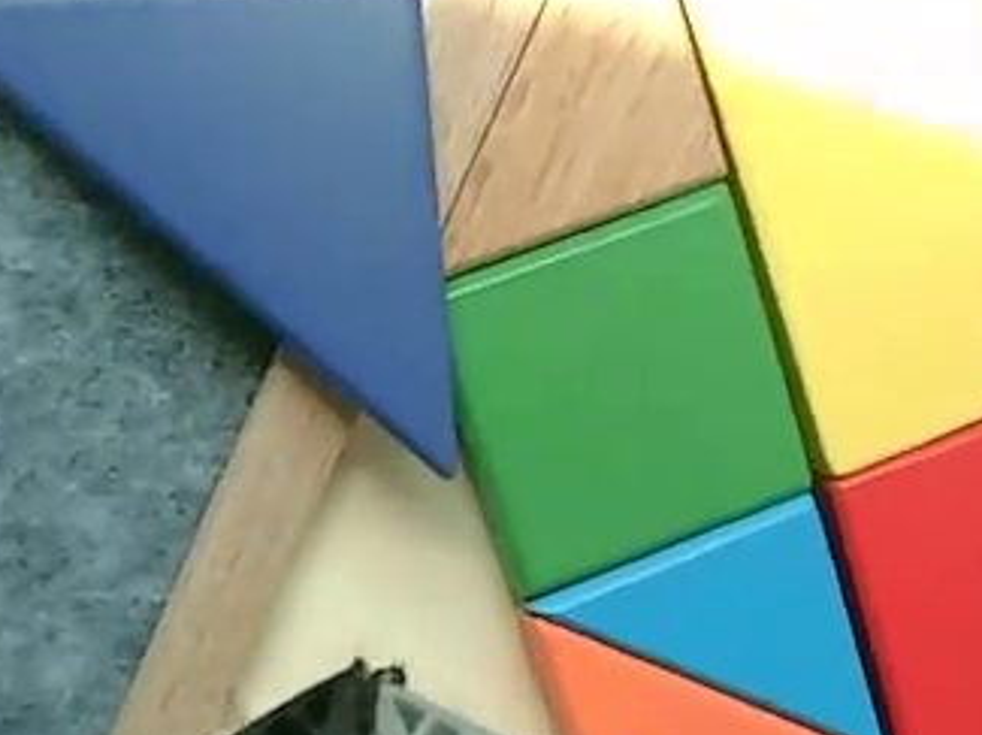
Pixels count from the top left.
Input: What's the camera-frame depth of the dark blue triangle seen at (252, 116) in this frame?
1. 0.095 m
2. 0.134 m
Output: 2
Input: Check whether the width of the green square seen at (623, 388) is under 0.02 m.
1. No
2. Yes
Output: 1
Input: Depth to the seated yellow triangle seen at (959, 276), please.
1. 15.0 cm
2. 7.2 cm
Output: 1
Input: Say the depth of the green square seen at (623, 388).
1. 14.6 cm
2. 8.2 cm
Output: 1
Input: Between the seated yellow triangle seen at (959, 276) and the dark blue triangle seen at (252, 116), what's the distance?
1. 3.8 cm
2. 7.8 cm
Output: 2
